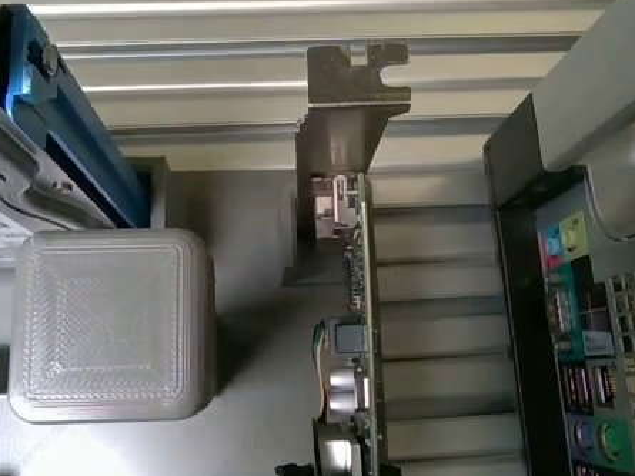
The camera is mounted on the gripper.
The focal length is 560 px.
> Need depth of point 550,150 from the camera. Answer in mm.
About 189 millimeters
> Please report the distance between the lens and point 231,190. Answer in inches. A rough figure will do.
About 9 inches
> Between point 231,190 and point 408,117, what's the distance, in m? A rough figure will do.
About 0.09 meters
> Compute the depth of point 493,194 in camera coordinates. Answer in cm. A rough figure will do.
About 24 centimeters
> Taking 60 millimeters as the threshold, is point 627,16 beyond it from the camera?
Yes
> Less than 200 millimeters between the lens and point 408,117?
No
